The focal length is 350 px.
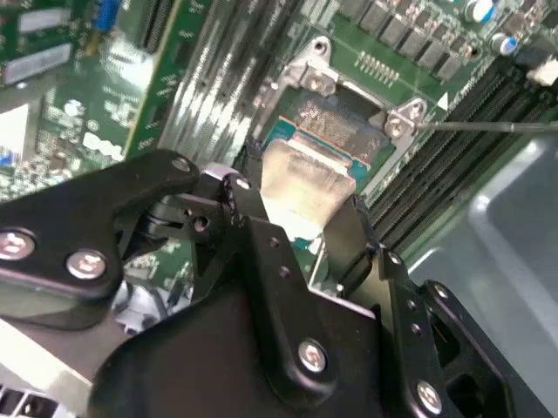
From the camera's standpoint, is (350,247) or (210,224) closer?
(210,224)

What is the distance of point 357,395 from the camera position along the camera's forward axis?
0.220 ft

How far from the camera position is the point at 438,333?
0.343ft

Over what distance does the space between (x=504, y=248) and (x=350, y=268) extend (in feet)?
0.31

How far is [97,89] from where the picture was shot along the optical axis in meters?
0.17

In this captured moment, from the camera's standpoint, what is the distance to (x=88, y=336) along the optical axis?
2.33 inches

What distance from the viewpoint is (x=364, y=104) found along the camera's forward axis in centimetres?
16.5

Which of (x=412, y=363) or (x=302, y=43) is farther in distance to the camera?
(x=302, y=43)

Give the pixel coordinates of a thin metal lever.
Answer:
[488, 124]

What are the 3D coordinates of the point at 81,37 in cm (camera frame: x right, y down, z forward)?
(-7.6, -6.6, 13.3)

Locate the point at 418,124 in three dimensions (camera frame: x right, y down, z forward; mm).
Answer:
(69, -40, 169)

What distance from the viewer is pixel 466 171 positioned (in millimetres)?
185

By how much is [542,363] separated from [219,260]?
0.13m

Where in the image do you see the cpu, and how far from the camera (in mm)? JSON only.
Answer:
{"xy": [305, 178], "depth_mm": 144}

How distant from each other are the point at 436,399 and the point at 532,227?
0.13m

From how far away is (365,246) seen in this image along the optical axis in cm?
12.4

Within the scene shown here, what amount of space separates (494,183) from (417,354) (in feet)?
0.49

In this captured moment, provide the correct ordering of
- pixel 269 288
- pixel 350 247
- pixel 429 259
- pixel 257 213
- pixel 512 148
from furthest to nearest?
pixel 429 259 > pixel 512 148 > pixel 350 247 > pixel 257 213 > pixel 269 288

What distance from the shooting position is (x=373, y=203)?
19.9 centimetres
